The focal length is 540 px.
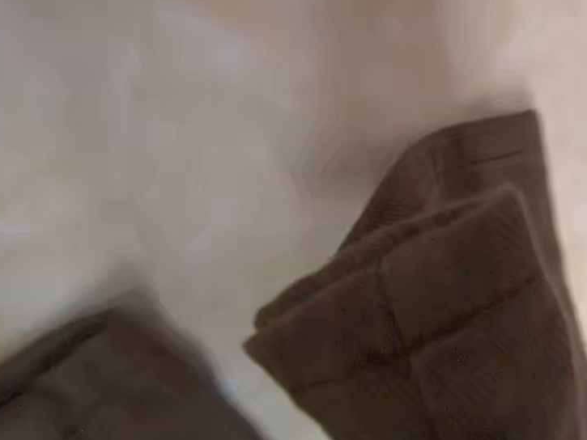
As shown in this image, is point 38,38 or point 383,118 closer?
point 38,38

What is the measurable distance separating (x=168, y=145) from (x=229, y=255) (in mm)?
31

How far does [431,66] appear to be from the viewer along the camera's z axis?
0.623 ft

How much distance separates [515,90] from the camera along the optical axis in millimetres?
204

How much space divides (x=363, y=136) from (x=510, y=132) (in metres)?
0.06

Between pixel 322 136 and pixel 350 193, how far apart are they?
0.02 meters

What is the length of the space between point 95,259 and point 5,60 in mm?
44

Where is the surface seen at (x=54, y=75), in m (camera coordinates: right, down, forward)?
(-0.050, -0.030, 0.153)

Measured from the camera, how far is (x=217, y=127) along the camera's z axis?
0.17m

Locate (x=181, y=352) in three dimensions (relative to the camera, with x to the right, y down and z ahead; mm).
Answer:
(-28, 34, 164)

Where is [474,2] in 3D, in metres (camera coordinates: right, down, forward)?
(0.066, -0.075, 0.195)

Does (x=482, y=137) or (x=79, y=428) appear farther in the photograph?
(x=482, y=137)

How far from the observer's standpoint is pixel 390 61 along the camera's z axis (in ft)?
0.60

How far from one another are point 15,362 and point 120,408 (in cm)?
2.4

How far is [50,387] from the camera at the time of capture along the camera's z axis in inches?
5.98

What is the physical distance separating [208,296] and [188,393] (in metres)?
0.03

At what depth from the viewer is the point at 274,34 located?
0.17 m

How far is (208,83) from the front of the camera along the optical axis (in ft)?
0.54

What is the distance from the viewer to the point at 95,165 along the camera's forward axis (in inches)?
6.16

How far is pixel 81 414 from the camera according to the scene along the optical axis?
154 mm
